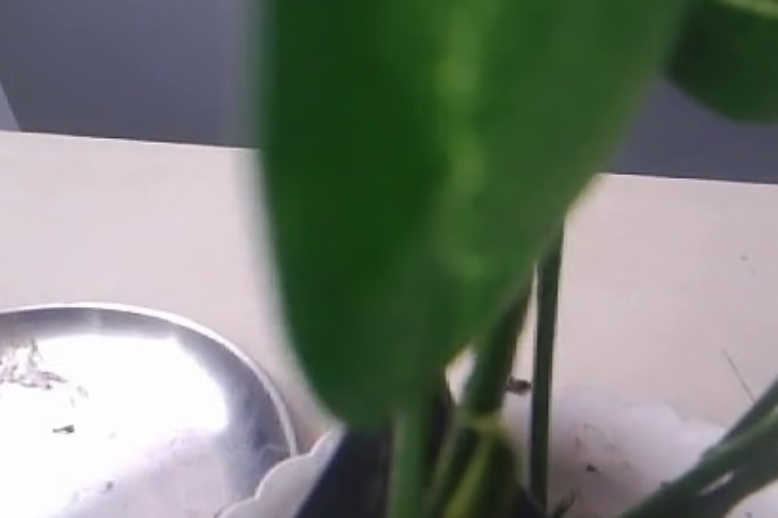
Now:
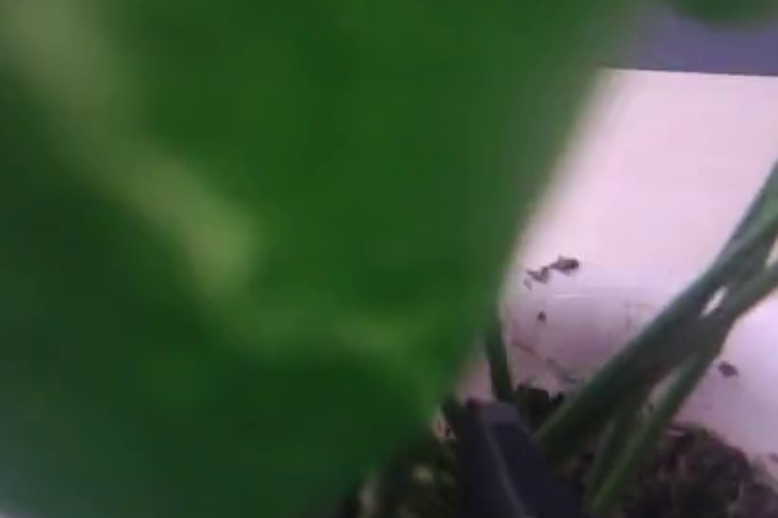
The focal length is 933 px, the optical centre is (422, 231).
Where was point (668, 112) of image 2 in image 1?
[624, 217]
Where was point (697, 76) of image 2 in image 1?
[651, 182]
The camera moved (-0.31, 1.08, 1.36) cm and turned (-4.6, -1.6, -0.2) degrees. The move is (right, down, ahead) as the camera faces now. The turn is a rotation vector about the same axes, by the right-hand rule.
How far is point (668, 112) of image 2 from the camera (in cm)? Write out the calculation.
Same point in image 1: (624, 217)
Lens distortion: small
Without the rotation = (624, 217) rotated by (4.6, 1.6, 0.2) degrees = (653, 142)
Parallax in y = 142 - 112 = 30 px
Pixels from centre = 142 - 231 = -89 px
Depth = (focal length * move down - pixels from centre * move ahead) / parallax = (933 * 1.08 - (-89) * 1.36) / 30 = (1007.64 - (-121.04)) / 30 = 1128.68 / 30 = 37.6 cm
